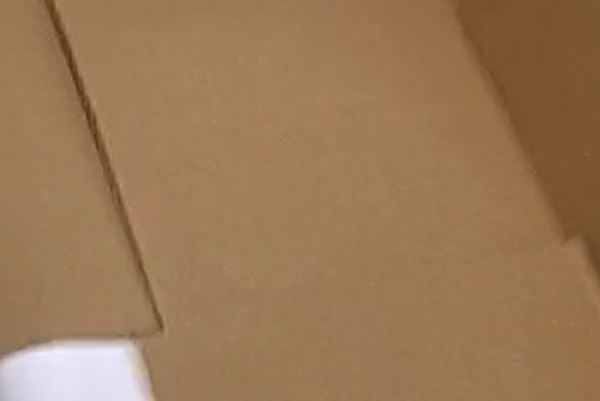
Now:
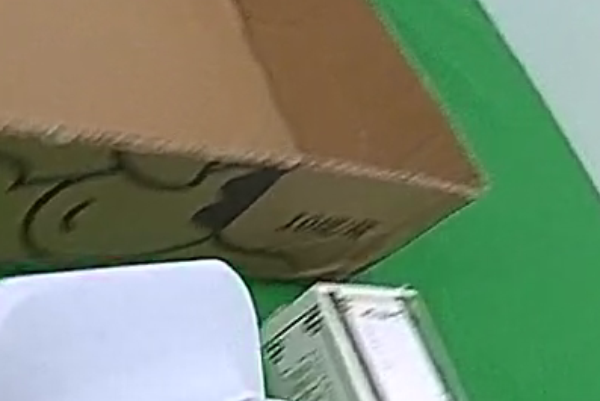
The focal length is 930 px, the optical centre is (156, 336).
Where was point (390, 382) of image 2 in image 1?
out of view
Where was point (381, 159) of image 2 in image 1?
out of view
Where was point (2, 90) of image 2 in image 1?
out of view
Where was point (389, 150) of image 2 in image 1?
out of view
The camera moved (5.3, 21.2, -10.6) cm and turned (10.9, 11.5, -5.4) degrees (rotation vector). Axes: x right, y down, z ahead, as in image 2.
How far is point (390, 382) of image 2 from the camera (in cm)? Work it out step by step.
Match in image 1: out of view, so can't triangulate
Estimated depth ≈ 30.9 cm
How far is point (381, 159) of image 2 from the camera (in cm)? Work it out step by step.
Match in image 1: out of view, so can't triangulate
Estimated depth ≈ 37.2 cm
